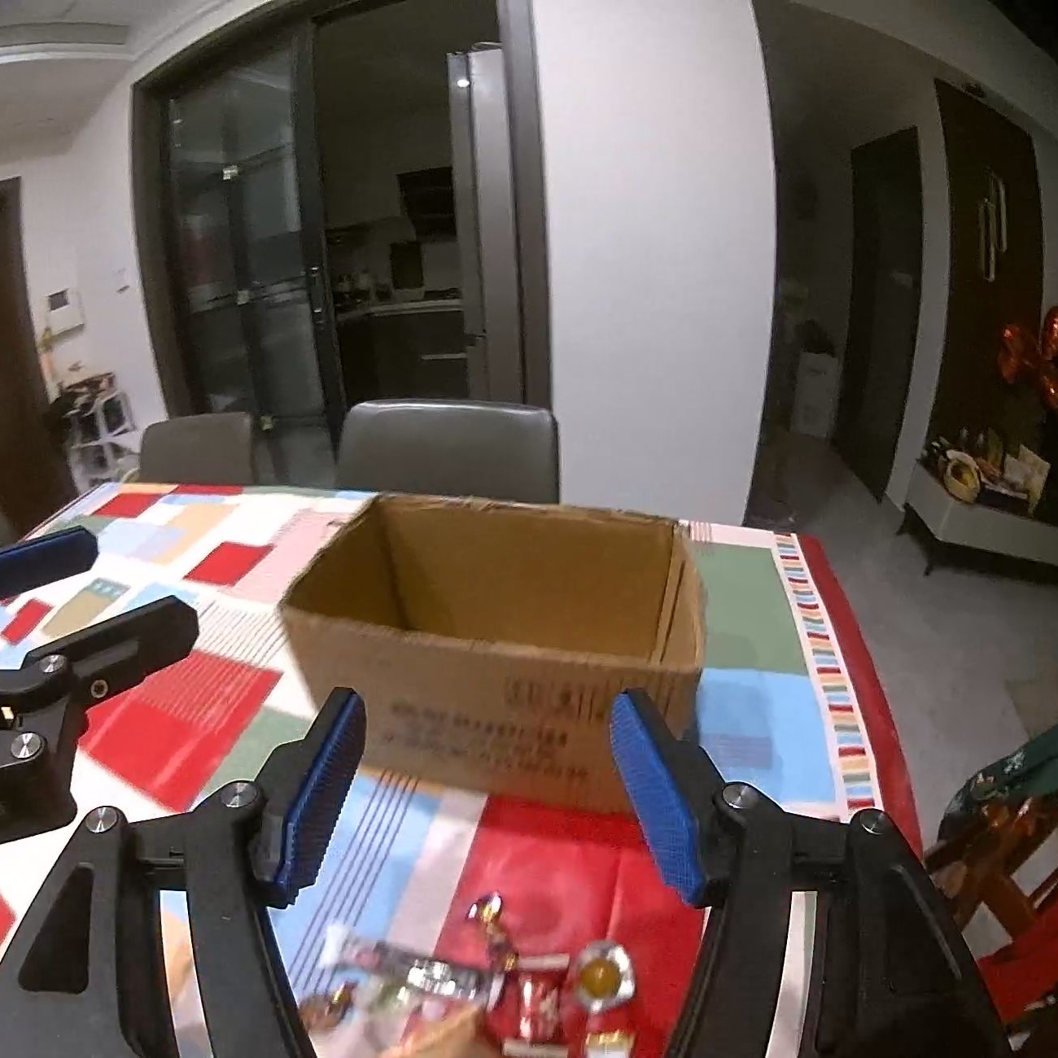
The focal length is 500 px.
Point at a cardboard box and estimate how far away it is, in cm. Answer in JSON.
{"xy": [487, 630], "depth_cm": 42.4}
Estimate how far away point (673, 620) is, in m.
0.327
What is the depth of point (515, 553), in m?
0.375
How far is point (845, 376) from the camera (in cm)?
252.8
